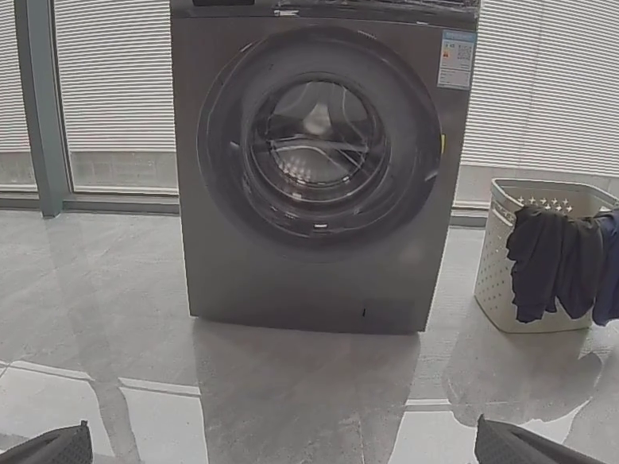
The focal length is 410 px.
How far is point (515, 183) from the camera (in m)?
1.045
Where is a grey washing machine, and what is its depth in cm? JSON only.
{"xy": [319, 72], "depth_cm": 74.5}
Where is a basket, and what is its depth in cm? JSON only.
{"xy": [553, 195], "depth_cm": 105.5}
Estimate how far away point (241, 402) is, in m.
0.794
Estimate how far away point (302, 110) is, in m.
0.800
